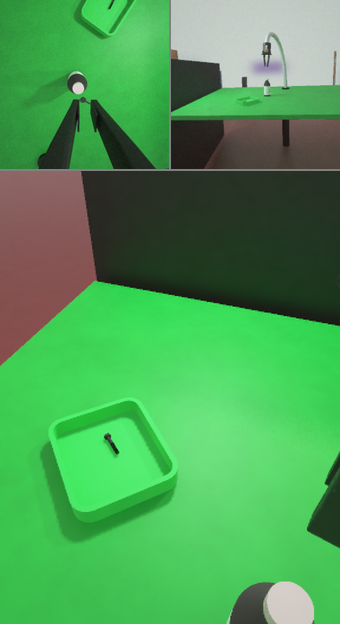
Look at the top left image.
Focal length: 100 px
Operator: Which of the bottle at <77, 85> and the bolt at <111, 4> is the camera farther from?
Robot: bolt
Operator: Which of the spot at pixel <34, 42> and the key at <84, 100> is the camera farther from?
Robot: key at <84, 100>
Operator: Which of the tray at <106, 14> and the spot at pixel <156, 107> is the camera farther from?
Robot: spot at pixel <156, 107>
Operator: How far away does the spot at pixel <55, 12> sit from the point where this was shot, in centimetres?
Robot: 35.0
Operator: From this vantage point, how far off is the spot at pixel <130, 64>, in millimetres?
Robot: 431
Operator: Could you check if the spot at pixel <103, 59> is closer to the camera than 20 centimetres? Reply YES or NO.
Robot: NO
